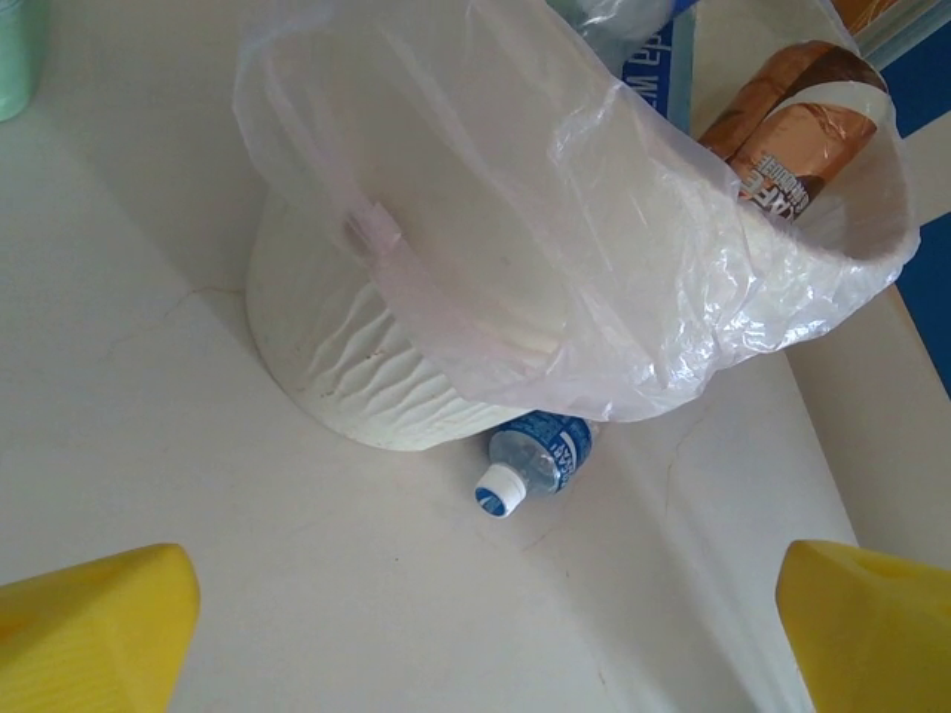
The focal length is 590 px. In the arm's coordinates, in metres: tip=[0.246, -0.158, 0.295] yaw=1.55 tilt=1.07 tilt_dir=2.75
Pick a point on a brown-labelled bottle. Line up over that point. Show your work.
Brown-labelled bottle: pixel (788, 134)
Where the gripper would land: (193, 645)
Offset right in the picture ≈ 0.152 m
Offset up in the picture ≈ 0.188 m
Picture right, in the arm's axes = (cos(yaw), sin(yaw)) = (cos(1.55), sin(1.55)) = (0.021, 1.000)
Picture up, in the arm's axes = (-sin(yaw), cos(yaw)) = (-1.000, 0.021)
Move = offset right × picture right + offset up × picture up = 0.152 × (0.021, 1.000) + 0.188 × (-1.000, 0.021) = (-0.185, 0.156) m
Goal = tip + move = (0.246, -0.158) + (-0.185, 0.156) = (0.061, -0.002) m
Length of the move = √((-0.185)² + 0.156²) = 0.242 m
Lined up already (within 0.02 m)? 0.242 ≥ 0.02, so no
